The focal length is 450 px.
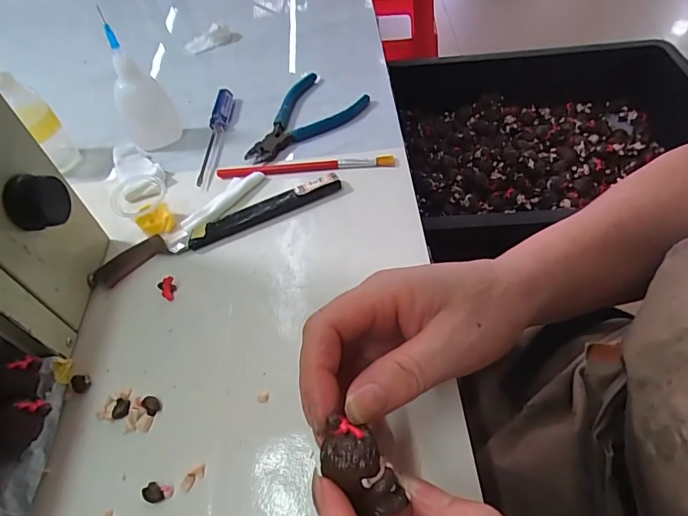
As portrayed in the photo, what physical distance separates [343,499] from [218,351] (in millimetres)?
143

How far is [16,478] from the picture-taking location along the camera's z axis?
0.230m

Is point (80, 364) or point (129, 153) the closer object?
point (80, 364)

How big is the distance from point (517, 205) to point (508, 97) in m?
0.278

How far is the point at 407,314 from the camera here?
210 mm

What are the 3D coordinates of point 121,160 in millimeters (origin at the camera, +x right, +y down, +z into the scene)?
(-189, -82, 382)

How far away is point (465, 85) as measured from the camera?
2.769 feet

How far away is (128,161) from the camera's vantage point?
0.383 meters

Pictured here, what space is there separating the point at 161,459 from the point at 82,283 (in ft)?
0.455

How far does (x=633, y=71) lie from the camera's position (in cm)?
79.3

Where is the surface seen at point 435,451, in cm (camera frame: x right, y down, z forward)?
(4.7, 9.9, 23.0)

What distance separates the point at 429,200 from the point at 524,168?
146 mm

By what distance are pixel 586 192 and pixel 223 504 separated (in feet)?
2.113

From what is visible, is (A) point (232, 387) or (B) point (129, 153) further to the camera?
(B) point (129, 153)

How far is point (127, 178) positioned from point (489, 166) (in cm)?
51.0

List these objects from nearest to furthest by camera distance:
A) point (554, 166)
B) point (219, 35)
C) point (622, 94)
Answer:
point (219, 35) → point (554, 166) → point (622, 94)

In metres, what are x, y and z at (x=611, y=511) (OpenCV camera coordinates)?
(0.167, 0.159, 0.282)

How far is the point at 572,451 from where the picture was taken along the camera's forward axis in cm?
29.7

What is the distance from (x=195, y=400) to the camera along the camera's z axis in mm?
260

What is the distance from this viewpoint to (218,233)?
1.080 feet

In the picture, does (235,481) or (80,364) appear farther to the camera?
(80,364)

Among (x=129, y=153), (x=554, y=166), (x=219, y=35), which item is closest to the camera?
(x=129, y=153)

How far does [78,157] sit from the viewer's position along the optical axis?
0.409 meters
